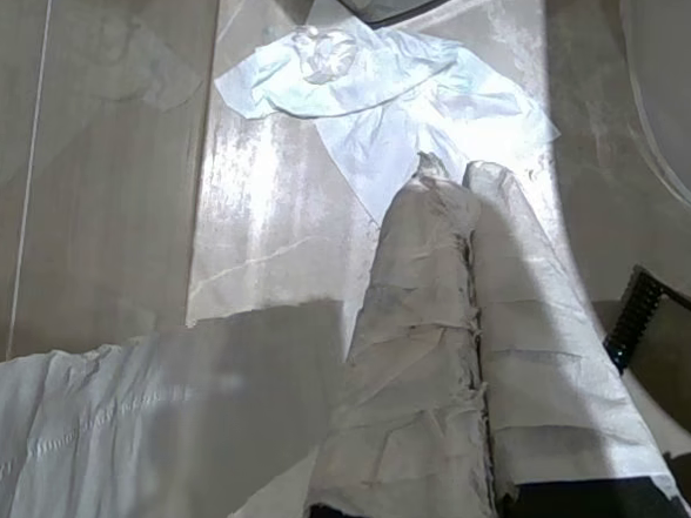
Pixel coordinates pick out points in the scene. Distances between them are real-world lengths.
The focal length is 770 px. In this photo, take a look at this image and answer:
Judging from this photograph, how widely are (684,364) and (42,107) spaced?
517 mm

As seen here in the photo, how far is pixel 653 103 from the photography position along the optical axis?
60.9cm

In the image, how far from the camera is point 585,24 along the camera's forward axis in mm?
633

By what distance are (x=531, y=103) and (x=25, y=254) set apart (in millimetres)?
421

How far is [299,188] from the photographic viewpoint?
0.64m

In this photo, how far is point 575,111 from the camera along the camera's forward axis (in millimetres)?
630

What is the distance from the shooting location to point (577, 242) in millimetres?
628

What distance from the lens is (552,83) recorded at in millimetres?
631

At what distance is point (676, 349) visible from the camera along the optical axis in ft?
2.03

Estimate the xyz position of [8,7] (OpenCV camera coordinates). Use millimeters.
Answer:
(-144, -108, 330)

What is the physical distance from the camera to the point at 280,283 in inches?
25.19

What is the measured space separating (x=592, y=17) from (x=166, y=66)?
0.36 metres

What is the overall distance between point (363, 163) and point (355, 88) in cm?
6.2

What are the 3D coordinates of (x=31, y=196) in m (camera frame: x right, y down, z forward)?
(-0.150, -0.030, 0.373)

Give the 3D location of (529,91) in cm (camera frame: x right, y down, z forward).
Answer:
(15.5, -14.0, 63.1)

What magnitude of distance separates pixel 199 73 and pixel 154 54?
0.354ft

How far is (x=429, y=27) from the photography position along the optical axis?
630 millimetres
